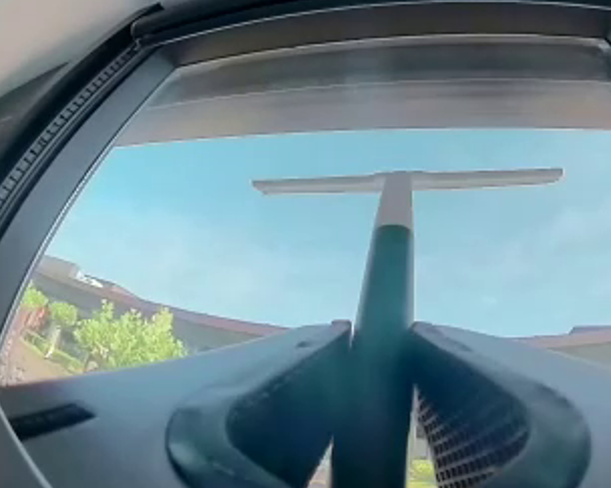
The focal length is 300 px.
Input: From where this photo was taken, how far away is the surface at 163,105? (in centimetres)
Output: about 50.6cm
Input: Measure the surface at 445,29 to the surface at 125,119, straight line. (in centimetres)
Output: about 51.9cm
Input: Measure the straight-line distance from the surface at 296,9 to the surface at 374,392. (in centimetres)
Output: about 42.0cm
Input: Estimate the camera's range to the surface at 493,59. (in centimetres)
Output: about 35.3cm
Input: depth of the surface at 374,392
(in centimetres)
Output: about 10.3cm
